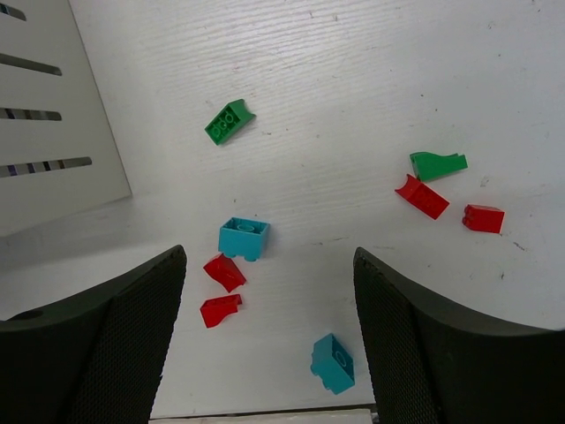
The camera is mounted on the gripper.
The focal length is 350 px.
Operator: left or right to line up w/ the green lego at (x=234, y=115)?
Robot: left
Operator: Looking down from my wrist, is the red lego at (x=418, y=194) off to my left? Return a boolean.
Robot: false
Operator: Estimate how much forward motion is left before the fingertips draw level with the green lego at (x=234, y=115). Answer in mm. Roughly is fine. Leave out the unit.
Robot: 131
